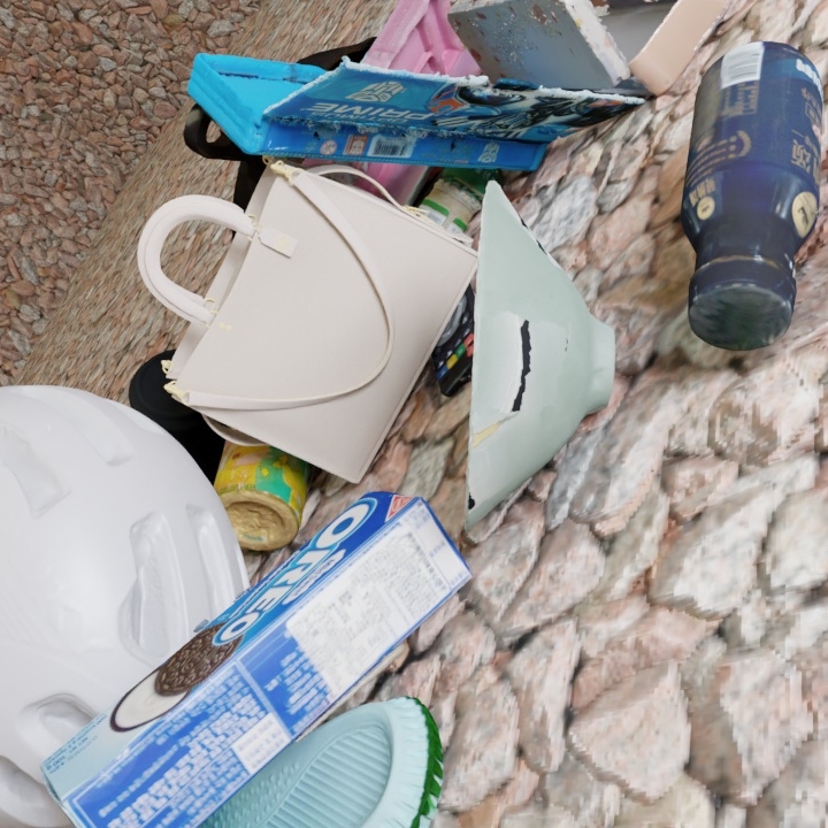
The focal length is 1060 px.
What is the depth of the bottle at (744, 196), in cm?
46.9
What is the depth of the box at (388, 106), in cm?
67.2
